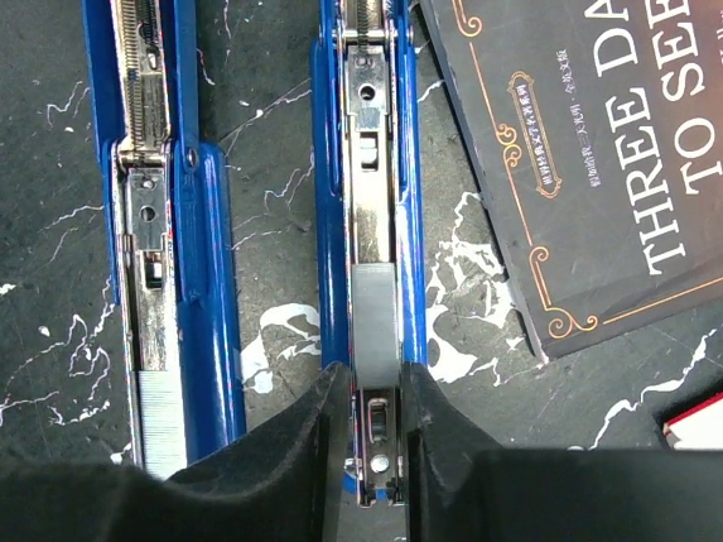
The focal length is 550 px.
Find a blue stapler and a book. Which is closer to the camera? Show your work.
Blue stapler: at (162, 167), depth ~ 14.9 cm
Book: at (697, 133), depth ~ 17.4 cm
Compare the depths: 14.9 < 17.4
Closer to the camera: blue stapler
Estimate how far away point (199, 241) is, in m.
0.164
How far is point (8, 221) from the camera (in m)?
0.173
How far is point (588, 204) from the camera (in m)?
0.176
